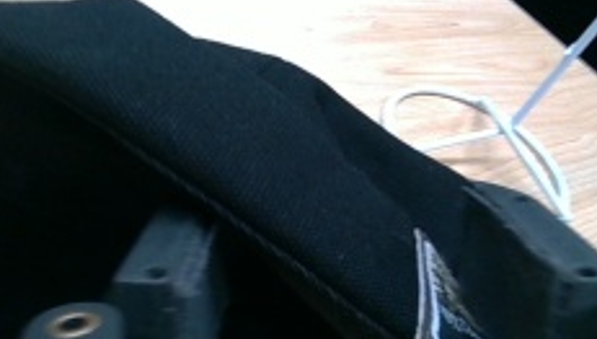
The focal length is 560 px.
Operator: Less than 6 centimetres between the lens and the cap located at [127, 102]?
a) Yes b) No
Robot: b
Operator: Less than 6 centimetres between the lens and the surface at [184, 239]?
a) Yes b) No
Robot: b
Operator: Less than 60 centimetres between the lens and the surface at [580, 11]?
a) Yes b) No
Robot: b
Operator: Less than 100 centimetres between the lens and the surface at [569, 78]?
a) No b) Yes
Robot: b
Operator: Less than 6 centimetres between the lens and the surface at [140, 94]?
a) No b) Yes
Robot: a
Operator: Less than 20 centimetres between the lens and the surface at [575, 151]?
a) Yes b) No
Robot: b
